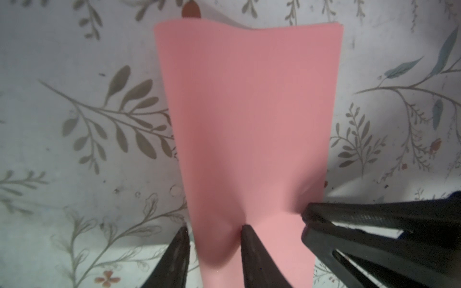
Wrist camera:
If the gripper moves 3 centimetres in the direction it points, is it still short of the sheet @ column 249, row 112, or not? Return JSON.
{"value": false}
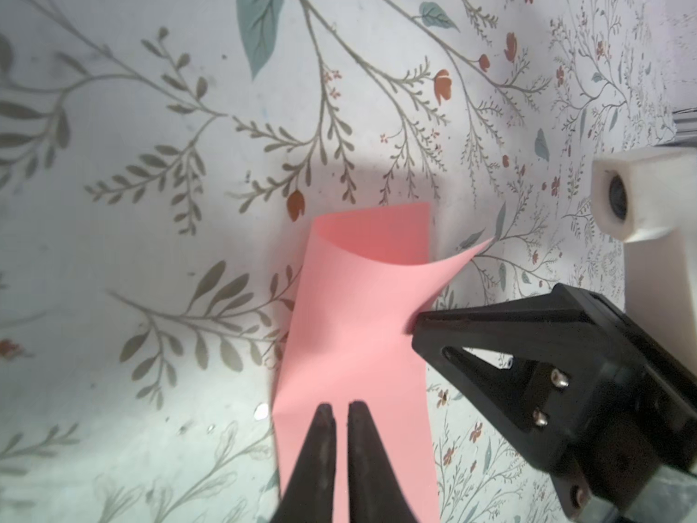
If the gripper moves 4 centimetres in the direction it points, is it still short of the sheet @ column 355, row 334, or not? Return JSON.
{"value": true}
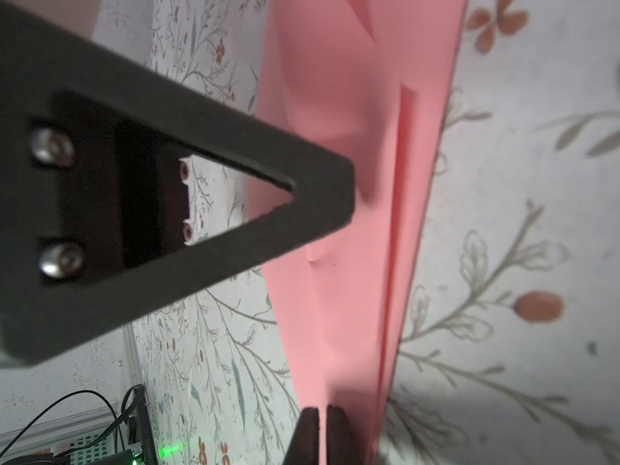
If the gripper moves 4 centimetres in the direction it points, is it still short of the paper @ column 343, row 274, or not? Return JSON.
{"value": false}
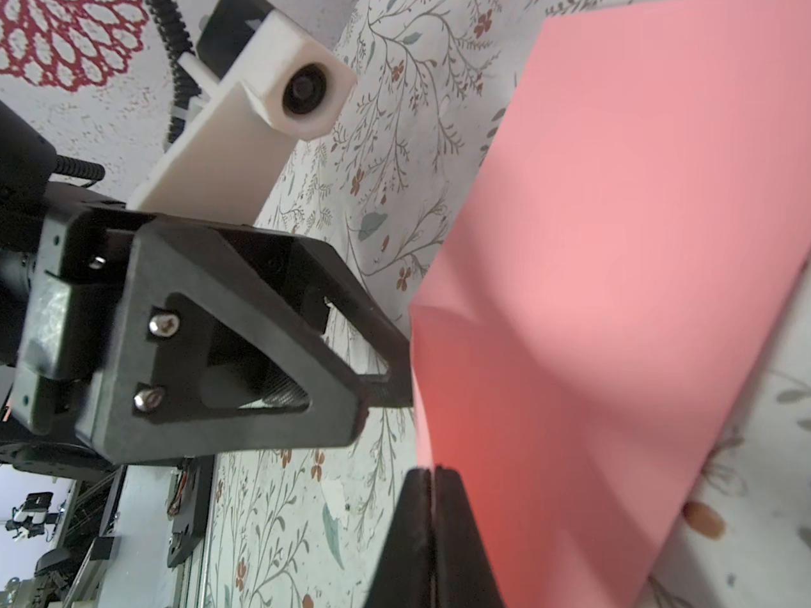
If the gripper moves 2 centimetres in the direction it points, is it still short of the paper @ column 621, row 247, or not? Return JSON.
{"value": true}
